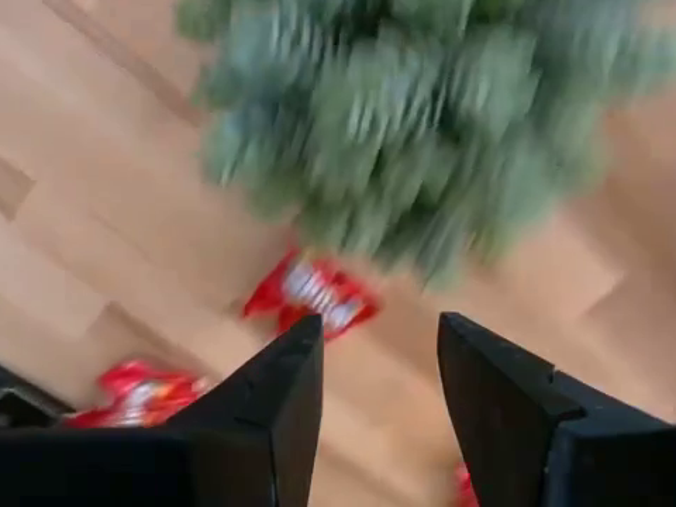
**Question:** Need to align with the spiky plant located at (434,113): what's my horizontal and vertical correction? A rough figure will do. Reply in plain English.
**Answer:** Move the gripper 1 cm to the right and 5 cm up.

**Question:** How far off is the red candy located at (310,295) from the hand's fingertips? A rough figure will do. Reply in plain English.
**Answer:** The fingertips are 14 cm from the red candy located at (310,295).

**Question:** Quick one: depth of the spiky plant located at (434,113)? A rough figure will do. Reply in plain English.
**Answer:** Its depth is about 10 cm.

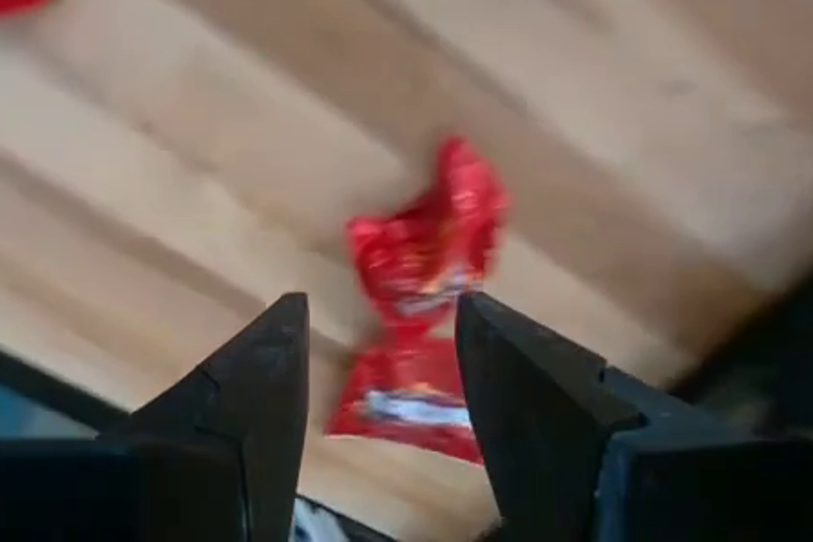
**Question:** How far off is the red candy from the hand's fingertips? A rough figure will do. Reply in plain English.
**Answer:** The fingertips are 12 cm from the red candy.

